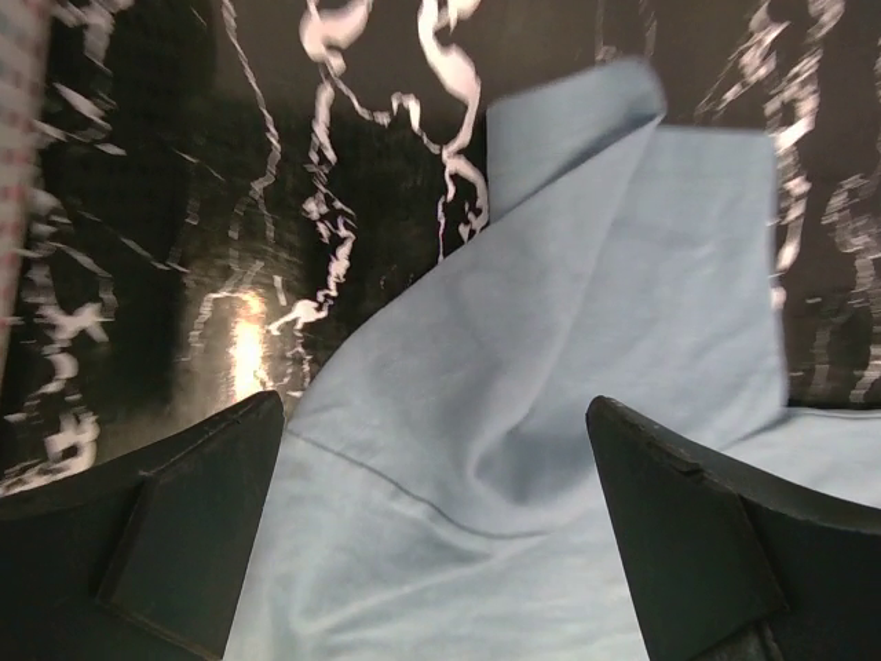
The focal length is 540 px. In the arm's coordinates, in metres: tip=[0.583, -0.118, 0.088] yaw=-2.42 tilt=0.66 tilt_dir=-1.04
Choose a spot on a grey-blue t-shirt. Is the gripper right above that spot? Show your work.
Grey-blue t-shirt: at (551, 415)
Where the gripper would land: (414, 349)
Offset right in the picture ≈ 0.057 m
Offset up in the picture ≈ -0.030 m
Picture right, in the arm's axes = (cos(yaw), sin(yaw)) = (cos(-2.42), sin(-2.42)) = (-0.751, -0.661)
Picture up, in the arm's axes = (-sin(yaw), cos(yaw)) = (0.661, -0.751)
Move = offset right × picture right + offset up × picture up = 0.057 × (-0.751, -0.661) + (-0.030) × (0.661, -0.751) = (-0.063, -0.015) m
Target = tip + move = (0.583, -0.118) + (-0.063, -0.015) = (0.520, -0.133) m
Distance to move = √((-0.063)² + (-0.015)²) = 0.065 m
Lined up (within 0.02 m)? 0.065 ≥ 0.02, so no
